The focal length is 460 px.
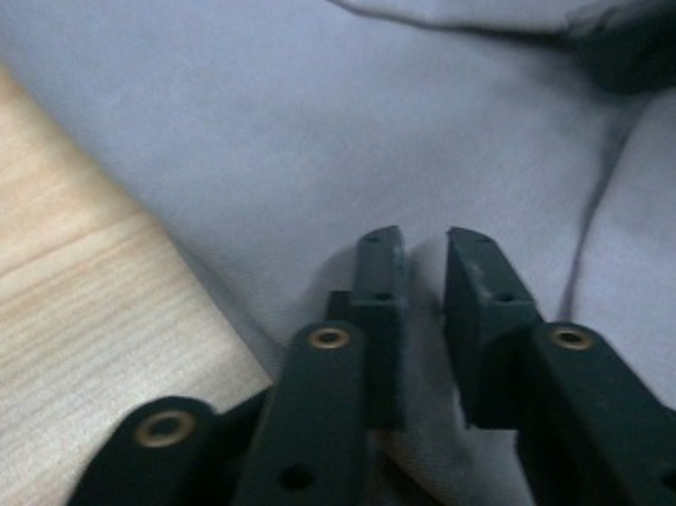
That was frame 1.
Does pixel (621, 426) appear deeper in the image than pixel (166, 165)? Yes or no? no
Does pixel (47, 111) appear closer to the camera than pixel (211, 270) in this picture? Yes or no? no
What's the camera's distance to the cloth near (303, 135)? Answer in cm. roughly 12.0 centimeters
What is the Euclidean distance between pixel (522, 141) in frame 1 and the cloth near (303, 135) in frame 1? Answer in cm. roughly 5.8 centimeters
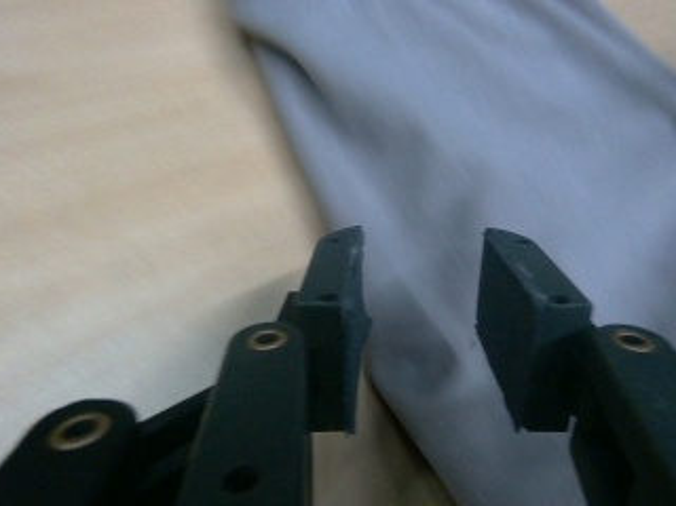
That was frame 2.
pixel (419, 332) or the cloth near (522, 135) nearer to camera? pixel (419, 332)
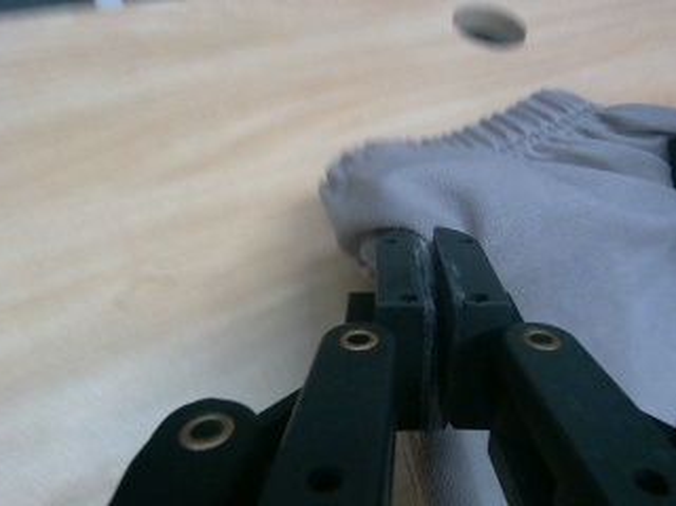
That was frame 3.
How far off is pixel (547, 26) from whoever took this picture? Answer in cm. roughly 30.0 centimeters
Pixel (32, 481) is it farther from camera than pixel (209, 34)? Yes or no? no
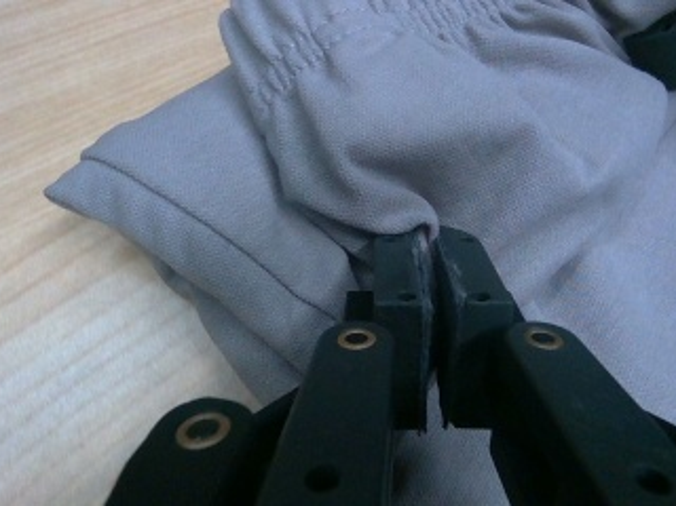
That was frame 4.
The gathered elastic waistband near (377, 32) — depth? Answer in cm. roughly 10.2 centimeters
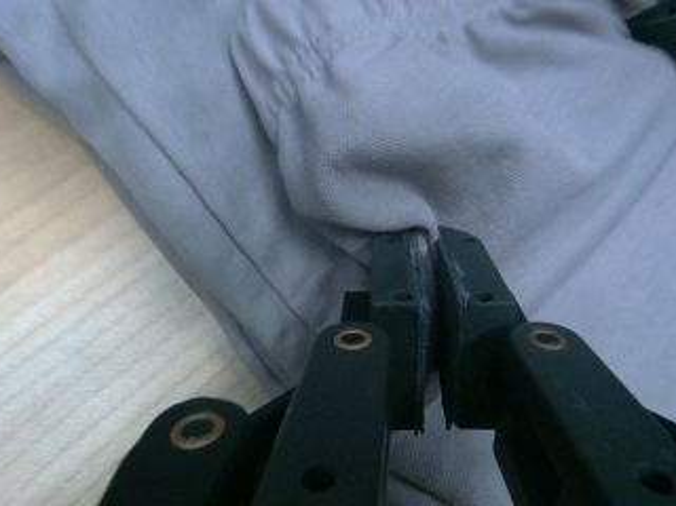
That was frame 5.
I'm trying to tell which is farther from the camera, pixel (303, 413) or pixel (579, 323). pixel (579, 323)
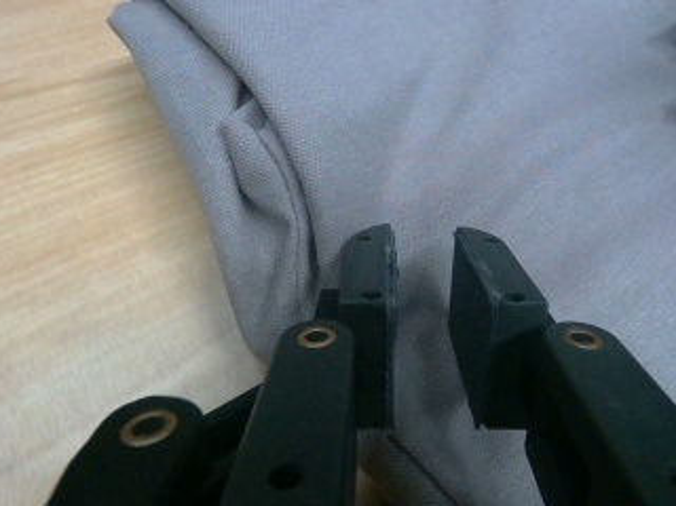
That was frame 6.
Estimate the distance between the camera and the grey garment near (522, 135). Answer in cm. roughly 13.2 centimeters
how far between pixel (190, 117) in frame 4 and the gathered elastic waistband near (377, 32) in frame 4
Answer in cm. roughly 4.5 centimeters
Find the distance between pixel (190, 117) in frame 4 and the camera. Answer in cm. roughly 10.4 centimeters
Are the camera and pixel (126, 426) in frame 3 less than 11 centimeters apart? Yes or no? no
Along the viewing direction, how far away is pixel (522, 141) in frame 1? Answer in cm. roughly 11.9 centimeters
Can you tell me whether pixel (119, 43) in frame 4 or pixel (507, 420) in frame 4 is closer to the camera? pixel (507, 420) in frame 4
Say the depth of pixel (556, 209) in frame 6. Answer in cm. roughly 11.4 centimeters
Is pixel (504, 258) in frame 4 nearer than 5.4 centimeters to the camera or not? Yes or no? no
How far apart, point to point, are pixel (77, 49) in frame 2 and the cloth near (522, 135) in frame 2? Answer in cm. roughly 16.5 centimeters
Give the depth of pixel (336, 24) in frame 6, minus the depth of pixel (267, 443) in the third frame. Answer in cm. 8.7 centimeters
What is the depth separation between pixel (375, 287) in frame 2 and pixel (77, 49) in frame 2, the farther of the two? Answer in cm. roughly 7.0 centimeters
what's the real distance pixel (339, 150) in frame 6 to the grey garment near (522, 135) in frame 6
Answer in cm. roughly 5.9 centimeters
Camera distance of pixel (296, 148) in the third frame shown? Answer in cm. roughly 22.0 centimeters
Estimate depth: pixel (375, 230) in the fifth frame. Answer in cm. roughly 9.5 centimeters
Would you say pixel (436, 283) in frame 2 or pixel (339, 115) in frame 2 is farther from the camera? pixel (339, 115) in frame 2
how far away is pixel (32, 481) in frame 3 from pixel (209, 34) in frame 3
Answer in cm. roughly 23.0 centimeters
